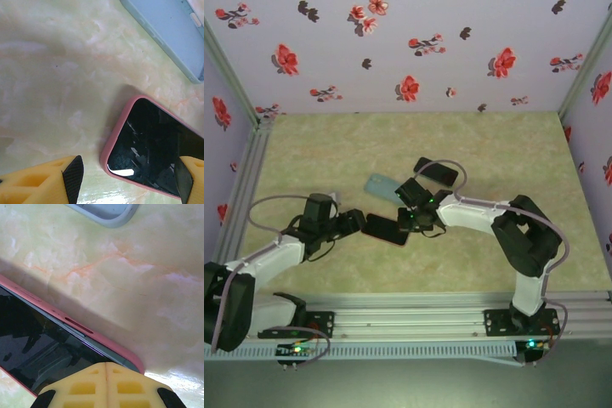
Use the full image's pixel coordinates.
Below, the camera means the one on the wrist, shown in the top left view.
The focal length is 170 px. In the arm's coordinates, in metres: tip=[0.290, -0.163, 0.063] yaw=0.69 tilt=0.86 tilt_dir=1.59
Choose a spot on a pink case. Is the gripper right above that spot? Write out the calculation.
Pink case: pixel (115, 132)
Going straight down, the gripper lands at: (93, 144)
Gap right in the picture ≈ 0.015 m
Gap up in the picture ≈ 0.010 m
Picture right, in the arm's axes = (cos(yaw), sin(yaw)) = (cos(0.69), sin(0.69)) = (0.771, 0.637)
Picture up, in the arm's axes = (-sin(yaw), cos(yaw)) = (-0.637, 0.771)
Move = gap right * picture right + gap up * picture up = 0.015 * (0.771, 0.637) + 0.010 * (-0.637, 0.771) = (0.005, 0.017) m
Goal = tip + move = (0.290, -0.163) + (0.005, 0.017) = (0.295, -0.146) m
Distance to move = sqrt(0.005^2 + 0.017^2) = 0.018 m
Lined up (within 0.02 m)? 0.018 < 0.02, so yes
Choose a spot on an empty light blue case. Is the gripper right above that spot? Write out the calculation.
Empty light blue case: pixel (173, 30)
Going straight down, the gripper lands at: (93, 144)
Gap right in the picture ≈ 0.095 m
Gap up in the picture ≈ 0.129 m
Picture right, in the arm's axes = (cos(yaw), sin(yaw)) = (cos(0.69), sin(0.69)) = (0.771, 0.637)
Picture up, in the arm's axes = (-sin(yaw), cos(yaw)) = (-0.637, 0.771)
Move = gap right * picture right + gap up * picture up = 0.095 * (0.771, 0.637) + 0.129 * (-0.637, 0.771) = (-0.009, 0.160) m
Goal = tip + move = (0.290, -0.163) + (-0.009, 0.160) = (0.281, -0.003) m
Distance to move = sqrt((-0.009)^2 + 0.160^2) = 0.160 m
Lined up (within 0.02 m)? 0.160 >= 0.02, so no
